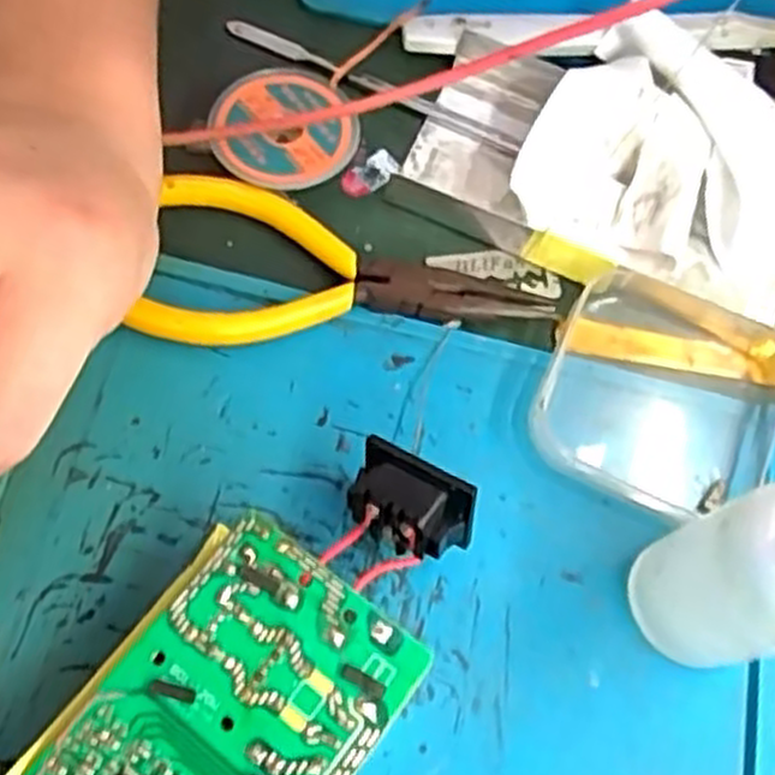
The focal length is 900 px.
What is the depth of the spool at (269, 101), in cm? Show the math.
Edge pixels: (207, 123), (361, 124)
Real size ≈ 4.8 cm
Size in pixels = sqrt((361 - 207)^2 + (124 - 123)^2) = 154 px
Depth = focal length * real size / size in pixels = 900 * 4.8 / 154 = 28.1 cm
